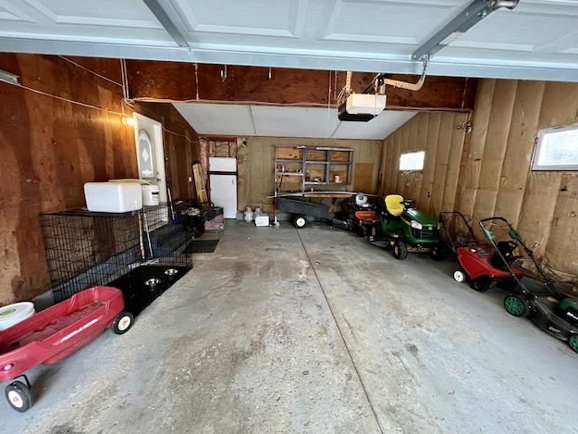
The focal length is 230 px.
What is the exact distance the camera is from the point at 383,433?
118cm

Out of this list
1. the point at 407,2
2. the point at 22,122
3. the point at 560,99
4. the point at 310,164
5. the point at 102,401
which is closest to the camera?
the point at 407,2

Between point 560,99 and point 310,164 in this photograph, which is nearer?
point 560,99

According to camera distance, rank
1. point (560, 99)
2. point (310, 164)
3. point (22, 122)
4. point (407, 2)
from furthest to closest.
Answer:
point (310, 164) → point (560, 99) → point (22, 122) → point (407, 2)

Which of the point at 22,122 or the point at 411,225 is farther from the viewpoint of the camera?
the point at 411,225

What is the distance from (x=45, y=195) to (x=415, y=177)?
5.62 metres

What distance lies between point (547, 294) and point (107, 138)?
16.7ft

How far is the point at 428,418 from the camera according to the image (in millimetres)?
1258

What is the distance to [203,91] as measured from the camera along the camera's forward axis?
334cm

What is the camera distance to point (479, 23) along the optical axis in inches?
39.6

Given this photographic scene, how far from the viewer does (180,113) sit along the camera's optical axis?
499 centimetres

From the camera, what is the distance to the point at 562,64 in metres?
1.32

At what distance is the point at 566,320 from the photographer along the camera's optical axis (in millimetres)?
1890

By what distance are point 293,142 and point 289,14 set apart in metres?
5.46

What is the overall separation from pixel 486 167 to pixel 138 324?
4584 mm

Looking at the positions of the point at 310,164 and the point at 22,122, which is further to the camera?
the point at 310,164

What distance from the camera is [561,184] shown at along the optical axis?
96.4 inches

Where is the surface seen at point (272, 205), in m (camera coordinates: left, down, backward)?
(0.46, -0.31, -6.62)

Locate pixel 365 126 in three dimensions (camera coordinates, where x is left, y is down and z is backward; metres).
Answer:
(-1.78, -2.09, -5.41)

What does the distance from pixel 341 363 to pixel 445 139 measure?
417 centimetres

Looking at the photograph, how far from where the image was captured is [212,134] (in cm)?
614

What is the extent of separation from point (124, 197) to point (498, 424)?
3149 millimetres

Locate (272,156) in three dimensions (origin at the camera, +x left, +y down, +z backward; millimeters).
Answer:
(442, -1627, -6352)
